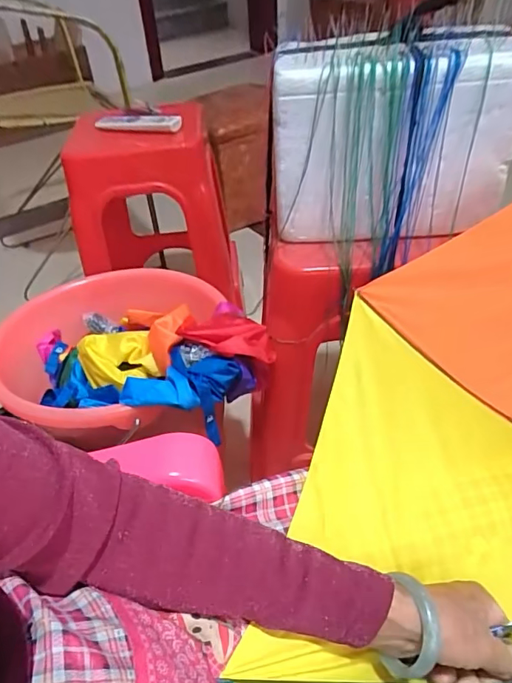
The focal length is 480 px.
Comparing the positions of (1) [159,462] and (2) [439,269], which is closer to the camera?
(1) [159,462]

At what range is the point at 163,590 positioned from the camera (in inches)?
11.14

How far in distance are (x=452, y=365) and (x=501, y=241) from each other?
0.400ft

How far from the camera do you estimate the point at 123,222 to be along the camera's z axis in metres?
1.457

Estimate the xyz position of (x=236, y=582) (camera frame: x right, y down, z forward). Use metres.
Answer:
(-0.012, 0.160, 0.284)

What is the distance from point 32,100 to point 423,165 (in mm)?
1106

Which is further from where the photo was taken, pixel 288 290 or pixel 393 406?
pixel 288 290

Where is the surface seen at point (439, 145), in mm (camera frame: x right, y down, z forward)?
(200, -199, 595)

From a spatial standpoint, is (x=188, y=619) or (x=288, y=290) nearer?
(x=188, y=619)

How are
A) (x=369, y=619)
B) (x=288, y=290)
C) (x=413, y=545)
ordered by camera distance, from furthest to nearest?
(x=288, y=290), (x=413, y=545), (x=369, y=619)

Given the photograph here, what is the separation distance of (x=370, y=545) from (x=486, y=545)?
0.101 metres

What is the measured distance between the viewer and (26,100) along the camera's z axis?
135.0 cm

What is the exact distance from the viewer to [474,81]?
0.564m

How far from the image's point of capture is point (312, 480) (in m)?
0.387

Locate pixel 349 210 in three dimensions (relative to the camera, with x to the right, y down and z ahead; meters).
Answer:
(0.110, -0.142, 0.627)

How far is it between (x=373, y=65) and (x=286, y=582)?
51.7cm

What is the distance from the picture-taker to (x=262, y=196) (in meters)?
1.669

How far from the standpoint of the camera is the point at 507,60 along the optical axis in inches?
21.80

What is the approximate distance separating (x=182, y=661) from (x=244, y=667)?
5.9cm

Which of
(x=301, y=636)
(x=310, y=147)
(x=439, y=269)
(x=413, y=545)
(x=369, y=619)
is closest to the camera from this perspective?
(x=369, y=619)

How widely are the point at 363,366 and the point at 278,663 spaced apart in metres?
0.272

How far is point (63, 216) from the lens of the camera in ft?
6.067

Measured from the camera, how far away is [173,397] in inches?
24.27
